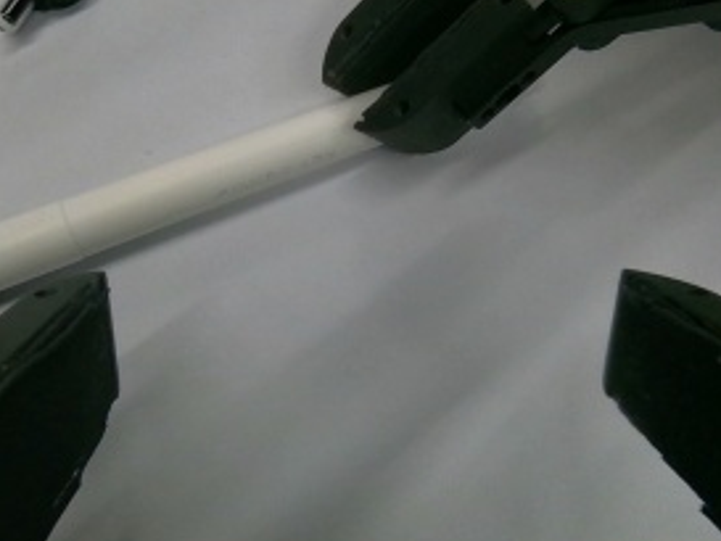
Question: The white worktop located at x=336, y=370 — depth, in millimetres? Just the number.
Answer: 123

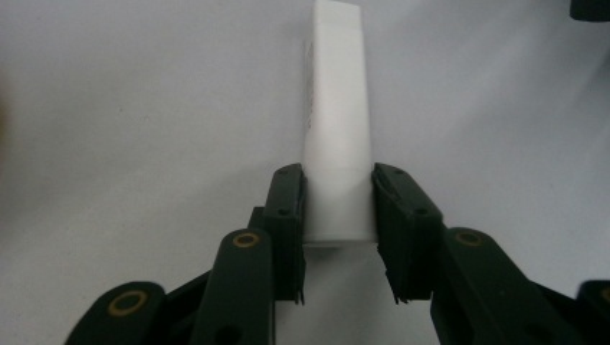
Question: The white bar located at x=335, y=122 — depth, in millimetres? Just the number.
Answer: 89

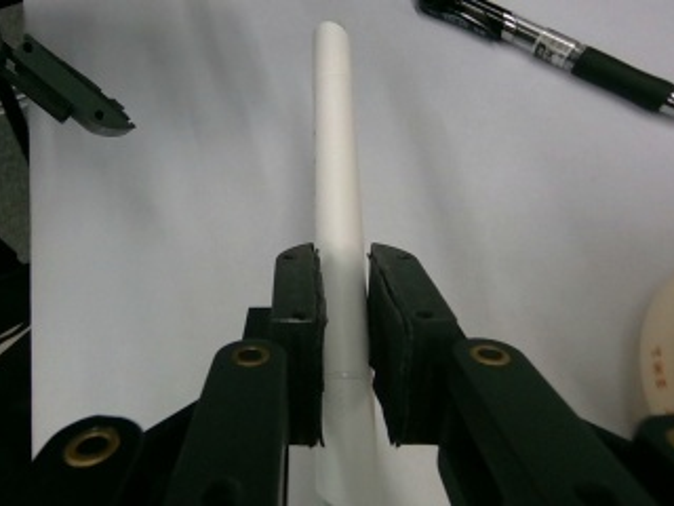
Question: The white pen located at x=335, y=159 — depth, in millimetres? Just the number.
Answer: 112

